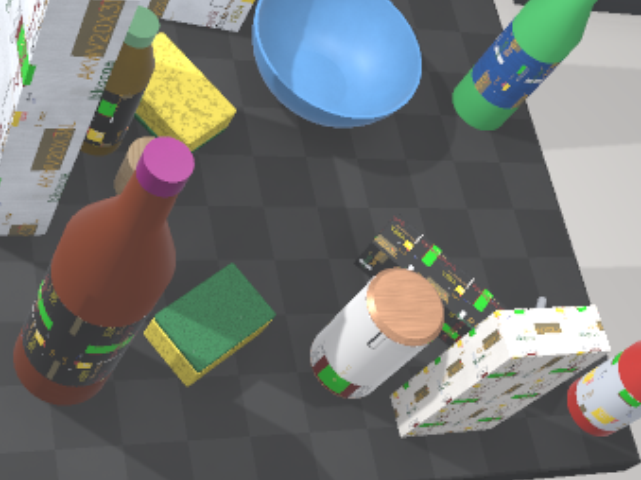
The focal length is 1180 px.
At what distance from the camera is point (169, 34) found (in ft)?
3.598

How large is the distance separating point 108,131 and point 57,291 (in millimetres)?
246

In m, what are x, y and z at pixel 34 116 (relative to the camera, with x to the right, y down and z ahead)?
(-0.194, -0.084, 0.791)

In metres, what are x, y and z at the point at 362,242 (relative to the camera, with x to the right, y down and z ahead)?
(0.037, 0.003, 1.071)

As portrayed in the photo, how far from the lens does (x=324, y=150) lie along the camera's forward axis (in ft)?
3.622

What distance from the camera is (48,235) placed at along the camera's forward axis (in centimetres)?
95.0

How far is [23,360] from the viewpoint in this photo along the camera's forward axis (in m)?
0.861

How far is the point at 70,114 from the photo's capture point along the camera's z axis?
2.621ft

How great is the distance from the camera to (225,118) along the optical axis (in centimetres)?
103.6

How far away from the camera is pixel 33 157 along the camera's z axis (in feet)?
2.749

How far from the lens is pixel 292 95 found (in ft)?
3.418

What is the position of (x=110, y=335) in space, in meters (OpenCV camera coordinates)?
(-0.141, 0.064, 0.780)

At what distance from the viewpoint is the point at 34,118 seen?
0.793 meters
